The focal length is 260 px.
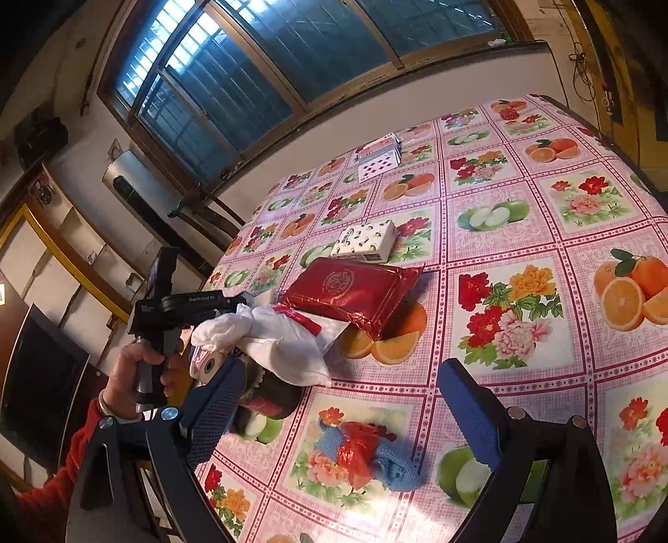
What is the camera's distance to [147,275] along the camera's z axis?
1.756 meters

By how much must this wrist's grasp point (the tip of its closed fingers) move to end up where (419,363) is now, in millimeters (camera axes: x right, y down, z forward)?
(63, 25, 68)

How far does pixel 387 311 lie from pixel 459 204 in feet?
0.581

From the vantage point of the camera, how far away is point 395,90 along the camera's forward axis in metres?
0.954

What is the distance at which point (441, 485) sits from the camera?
123mm

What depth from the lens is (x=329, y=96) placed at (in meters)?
1.162

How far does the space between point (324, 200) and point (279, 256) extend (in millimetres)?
164

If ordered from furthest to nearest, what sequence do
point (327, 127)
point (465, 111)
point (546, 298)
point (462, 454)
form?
1. point (327, 127)
2. point (465, 111)
3. point (546, 298)
4. point (462, 454)

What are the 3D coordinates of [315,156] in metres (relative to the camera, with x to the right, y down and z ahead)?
(-0.153, -0.778, 1.386)

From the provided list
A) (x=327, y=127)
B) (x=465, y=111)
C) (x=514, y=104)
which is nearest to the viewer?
(x=514, y=104)

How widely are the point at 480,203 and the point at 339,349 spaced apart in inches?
9.31

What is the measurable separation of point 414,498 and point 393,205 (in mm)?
355

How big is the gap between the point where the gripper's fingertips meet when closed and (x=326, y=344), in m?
0.106

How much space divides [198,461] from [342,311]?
0.649 ft

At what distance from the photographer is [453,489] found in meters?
0.117

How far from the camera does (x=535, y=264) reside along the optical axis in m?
0.178

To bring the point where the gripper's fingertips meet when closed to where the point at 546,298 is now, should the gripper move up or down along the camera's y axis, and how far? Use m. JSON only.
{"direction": "up", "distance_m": 0.028}

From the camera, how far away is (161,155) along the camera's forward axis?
1637mm

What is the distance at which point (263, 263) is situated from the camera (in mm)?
501

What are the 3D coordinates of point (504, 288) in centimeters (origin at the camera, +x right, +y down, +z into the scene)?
(14.0, 0.1, 18.8)

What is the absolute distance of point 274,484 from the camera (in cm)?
18.3

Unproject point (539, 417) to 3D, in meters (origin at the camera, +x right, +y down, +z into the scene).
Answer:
(0.129, 0.084, 0.113)

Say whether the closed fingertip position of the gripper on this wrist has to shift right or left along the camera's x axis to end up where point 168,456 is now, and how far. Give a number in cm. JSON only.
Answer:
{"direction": "left", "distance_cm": 5.1}

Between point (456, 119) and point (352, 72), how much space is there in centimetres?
101.9

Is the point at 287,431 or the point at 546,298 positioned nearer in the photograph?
the point at 546,298

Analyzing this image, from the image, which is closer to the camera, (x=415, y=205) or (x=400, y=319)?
(x=400, y=319)

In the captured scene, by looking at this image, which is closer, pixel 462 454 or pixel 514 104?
pixel 462 454
